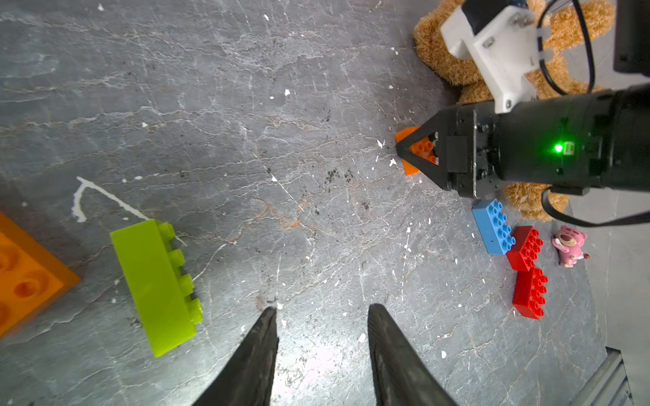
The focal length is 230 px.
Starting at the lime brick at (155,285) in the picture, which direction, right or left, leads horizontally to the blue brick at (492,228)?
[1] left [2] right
2
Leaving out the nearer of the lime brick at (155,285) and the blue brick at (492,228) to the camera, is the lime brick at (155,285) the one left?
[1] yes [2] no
2
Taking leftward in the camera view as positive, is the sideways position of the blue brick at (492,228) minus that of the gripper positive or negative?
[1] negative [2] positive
1
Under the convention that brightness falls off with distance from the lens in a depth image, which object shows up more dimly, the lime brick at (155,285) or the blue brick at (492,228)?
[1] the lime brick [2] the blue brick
2
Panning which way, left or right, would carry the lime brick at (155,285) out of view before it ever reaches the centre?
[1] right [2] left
1
